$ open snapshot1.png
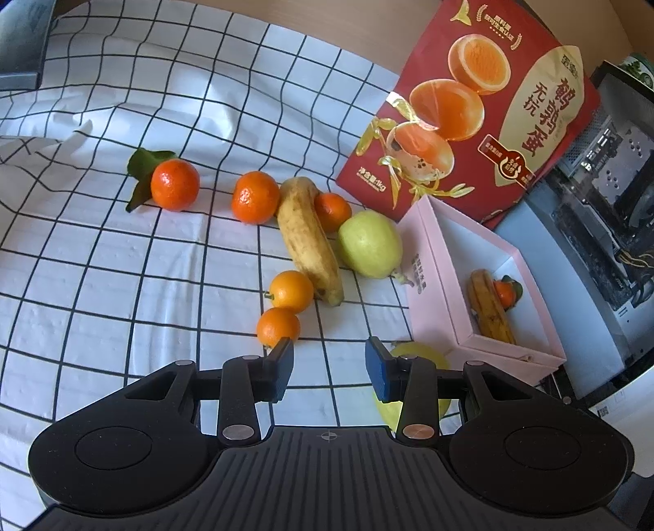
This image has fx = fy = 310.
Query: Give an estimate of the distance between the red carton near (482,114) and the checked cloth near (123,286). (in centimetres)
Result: That's roughly 38.8 cm.
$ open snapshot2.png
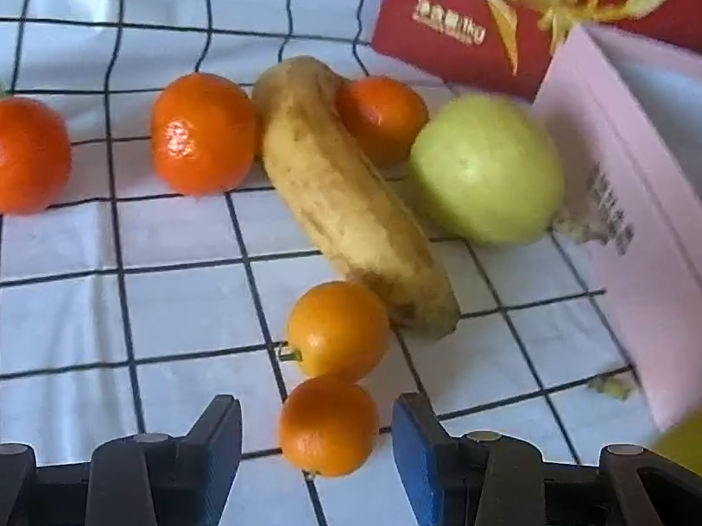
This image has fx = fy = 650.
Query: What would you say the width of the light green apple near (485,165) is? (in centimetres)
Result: Close to 6.3 cm.
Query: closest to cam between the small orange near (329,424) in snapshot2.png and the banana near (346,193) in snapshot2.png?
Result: Looks like the small orange.
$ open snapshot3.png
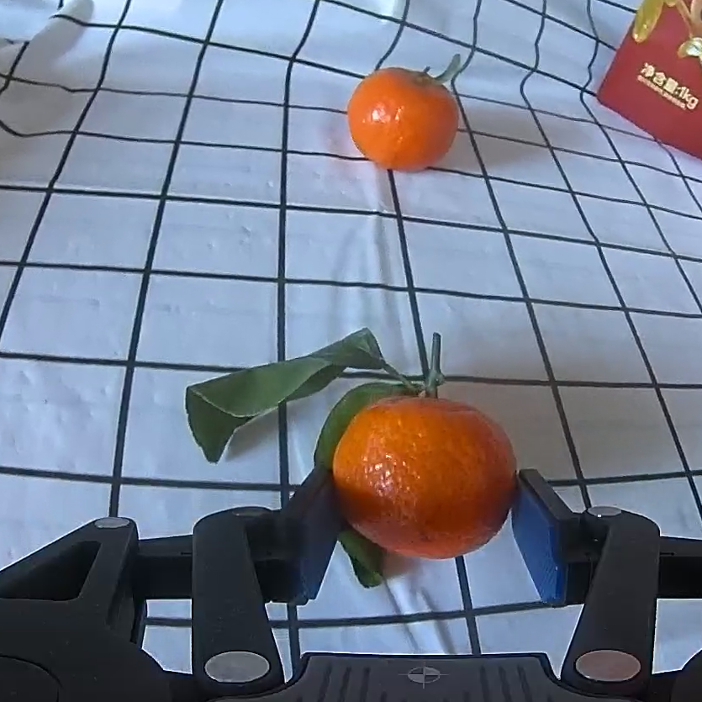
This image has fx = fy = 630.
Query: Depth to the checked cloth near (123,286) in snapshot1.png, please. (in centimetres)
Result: Depth: 18.3 cm.
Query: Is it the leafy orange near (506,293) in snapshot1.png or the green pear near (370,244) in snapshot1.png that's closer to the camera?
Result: It's the green pear.
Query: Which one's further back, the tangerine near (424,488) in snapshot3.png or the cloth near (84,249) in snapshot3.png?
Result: The cloth is deeper.
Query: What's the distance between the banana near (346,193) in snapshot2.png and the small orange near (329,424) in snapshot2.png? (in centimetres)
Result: Roughly 8.5 cm in a straight line.
